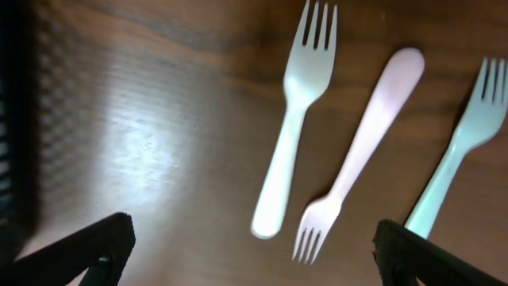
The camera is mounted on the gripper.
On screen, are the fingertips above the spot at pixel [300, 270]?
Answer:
Yes.
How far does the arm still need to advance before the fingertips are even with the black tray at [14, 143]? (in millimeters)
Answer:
71 mm.
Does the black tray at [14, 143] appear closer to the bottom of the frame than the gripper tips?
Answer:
No.
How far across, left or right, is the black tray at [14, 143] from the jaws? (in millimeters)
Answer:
Left by 148 mm.
